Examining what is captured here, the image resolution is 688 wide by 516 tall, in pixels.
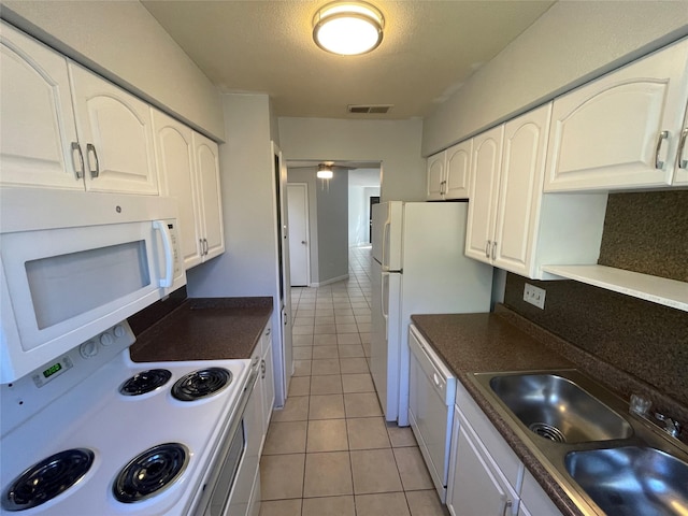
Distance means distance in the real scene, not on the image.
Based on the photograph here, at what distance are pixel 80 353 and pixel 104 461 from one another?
44 cm

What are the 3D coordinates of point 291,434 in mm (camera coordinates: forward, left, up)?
(2242, 389, -1318)

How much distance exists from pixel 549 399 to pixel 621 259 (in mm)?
694

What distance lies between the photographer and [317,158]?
282 centimetres

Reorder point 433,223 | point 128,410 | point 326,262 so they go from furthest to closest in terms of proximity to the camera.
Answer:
1. point 326,262
2. point 433,223
3. point 128,410

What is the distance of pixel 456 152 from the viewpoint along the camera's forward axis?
2.17 metres

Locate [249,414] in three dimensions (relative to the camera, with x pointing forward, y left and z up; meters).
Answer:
(1.52, 0.47, -0.79)

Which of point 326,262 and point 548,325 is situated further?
point 326,262

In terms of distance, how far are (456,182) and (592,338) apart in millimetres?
1249

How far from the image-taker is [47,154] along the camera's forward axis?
83cm

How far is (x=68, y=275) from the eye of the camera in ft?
2.47

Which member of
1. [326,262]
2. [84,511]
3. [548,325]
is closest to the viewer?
[84,511]

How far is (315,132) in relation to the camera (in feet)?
8.99

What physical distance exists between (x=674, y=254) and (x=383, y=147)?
7.11ft

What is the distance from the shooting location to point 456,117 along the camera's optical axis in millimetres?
2096

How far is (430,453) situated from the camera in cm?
183

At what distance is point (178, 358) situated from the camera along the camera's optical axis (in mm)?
1532

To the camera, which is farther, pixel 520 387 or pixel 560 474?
pixel 520 387

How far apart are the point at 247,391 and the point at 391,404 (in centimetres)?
132

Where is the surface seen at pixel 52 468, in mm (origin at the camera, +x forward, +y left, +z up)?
(865, 839, -604)

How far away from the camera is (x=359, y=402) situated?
261 centimetres

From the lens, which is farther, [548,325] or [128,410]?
[548,325]

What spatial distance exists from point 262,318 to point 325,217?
4.18 meters
